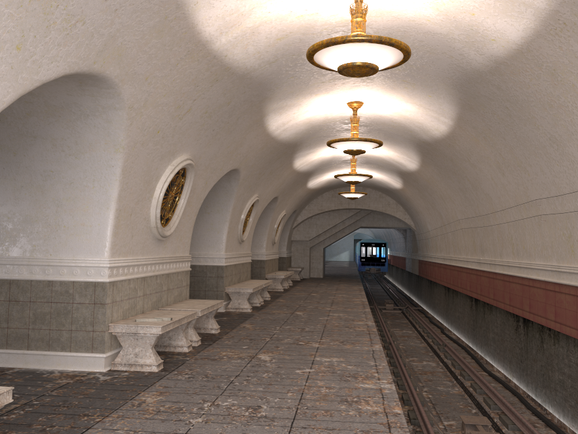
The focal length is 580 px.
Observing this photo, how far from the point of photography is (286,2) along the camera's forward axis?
19.3 feet

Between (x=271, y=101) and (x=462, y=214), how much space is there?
280 inches

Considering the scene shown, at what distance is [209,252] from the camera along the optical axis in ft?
40.8

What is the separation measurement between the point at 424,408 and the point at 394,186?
12506mm

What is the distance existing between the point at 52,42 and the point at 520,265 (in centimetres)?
837

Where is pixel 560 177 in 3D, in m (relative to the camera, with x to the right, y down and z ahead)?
(3.48, -0.50, 7.46)

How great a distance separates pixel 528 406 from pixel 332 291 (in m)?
10.0

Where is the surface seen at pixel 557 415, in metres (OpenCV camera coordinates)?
(3.90, 2.88, 8.54)

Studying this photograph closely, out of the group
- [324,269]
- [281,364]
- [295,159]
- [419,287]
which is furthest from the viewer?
[324,269]

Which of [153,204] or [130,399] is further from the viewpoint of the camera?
[153,204]

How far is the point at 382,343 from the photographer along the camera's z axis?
14.9m

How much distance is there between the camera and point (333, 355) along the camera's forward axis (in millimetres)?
7655

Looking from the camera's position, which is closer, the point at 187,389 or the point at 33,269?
the point at 187,389

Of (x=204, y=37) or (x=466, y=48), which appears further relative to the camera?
(x=466, y=48)

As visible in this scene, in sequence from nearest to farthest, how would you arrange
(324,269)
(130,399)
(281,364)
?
(130,399) → (281,364) → (324,269)

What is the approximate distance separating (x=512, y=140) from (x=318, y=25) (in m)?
3.47

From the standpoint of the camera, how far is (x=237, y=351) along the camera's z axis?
305 inches

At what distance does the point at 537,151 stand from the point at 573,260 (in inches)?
59.2

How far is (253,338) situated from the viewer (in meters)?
8.86

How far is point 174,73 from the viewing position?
606 centimetres

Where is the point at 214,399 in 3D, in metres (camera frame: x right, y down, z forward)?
(-0.68, 1.66, 5.32)

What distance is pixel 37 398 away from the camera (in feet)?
17.2

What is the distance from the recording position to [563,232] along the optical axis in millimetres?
7884
